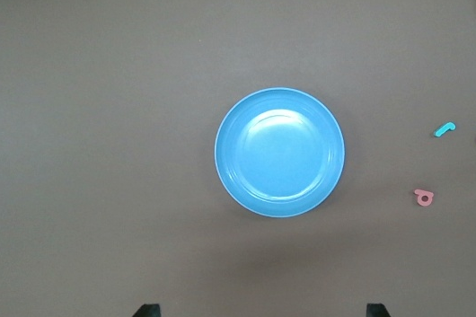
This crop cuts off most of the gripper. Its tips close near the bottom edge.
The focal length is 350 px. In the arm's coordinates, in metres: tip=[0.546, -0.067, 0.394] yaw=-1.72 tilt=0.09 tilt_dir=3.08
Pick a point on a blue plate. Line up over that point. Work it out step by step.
Blue plate: pixel (278, 151)
Spot straight below the gripper: (278, 175)
Gap right in the picture ≈ 0.002 m
Gap up in the picture ≈ 0.039 m
Picture right, in the arm's axes = (cos(yaw), sin(yaw)) = (cos(-1.72), sin(-1.72)) = (-0.149, -0.989)
Picture up, in the arm's axes = (-sin(yaw), cos(yaw)) = (0.989, -0.149)
Move = gap right × picture right + gap up × picture up = 0.002 × (-0.149, -0.989) + 0.039 × (0.989, -0.149) = (0.038, -0.008) m
Goal = tip + move = (0.546, -0.067) + (0.038, -0.008) = (0.584, -0.075) m
Length of the move = √(0.038² + (-0.008)²) = 0.039 m
Lined up before the move (within 0.02 m)? 0.039 ≥ 0.02, so no
